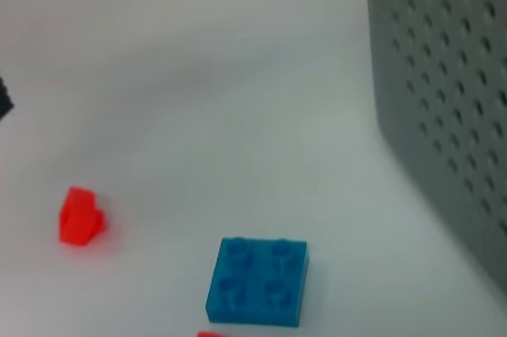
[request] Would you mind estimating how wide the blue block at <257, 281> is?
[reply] 3.1 centimetres.
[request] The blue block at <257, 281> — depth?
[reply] 26.1 centimetres.
